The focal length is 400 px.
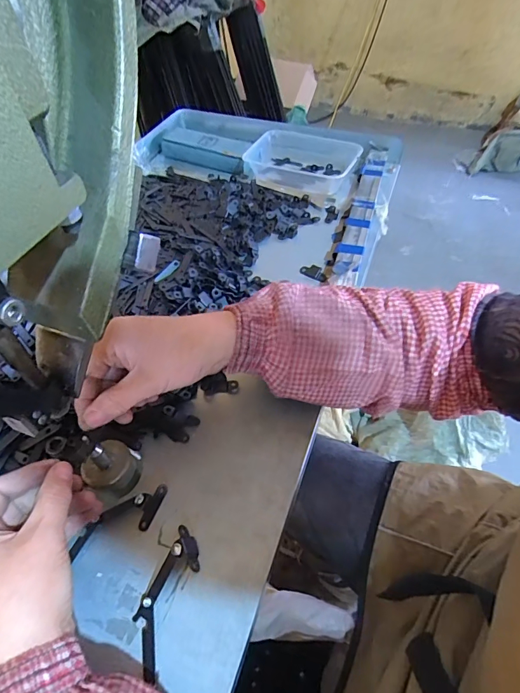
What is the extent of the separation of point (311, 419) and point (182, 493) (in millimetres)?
131

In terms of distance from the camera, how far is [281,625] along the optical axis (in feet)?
1.575

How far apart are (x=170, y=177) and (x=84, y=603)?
1.858ft

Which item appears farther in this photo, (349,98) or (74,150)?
(349,98)

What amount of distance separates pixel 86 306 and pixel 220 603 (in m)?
0.221

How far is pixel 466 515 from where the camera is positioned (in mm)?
472

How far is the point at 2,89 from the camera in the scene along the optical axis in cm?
13.4

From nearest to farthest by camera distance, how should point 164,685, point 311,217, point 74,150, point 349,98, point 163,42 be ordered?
1. point 74,150
2. point 164,685
3. point 311,217
4. point 163,42
5. point 349,98

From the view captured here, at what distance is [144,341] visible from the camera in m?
0.295

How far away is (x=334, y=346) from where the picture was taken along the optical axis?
0.320 meters

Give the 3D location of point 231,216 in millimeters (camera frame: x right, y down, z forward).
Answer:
(-40, -178, 548)

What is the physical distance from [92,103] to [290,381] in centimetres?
22.2

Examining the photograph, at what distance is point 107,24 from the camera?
0.564 ft

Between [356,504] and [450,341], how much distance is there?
10.56 inches

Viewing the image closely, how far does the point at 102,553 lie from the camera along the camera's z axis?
0.302m

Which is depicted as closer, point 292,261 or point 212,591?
point 212,591

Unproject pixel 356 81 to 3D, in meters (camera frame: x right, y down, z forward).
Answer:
(0.581, -1.597, 2.413)

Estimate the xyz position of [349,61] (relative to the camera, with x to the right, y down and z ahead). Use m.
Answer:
(0.497, -1.585, 2.224)

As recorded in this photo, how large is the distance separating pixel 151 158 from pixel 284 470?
1.828 ft

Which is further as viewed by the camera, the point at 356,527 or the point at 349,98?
the point at 349,98

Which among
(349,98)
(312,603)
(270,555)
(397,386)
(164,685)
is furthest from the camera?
(349,98)

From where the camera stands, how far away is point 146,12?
1.174m

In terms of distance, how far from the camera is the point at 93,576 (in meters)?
0.293
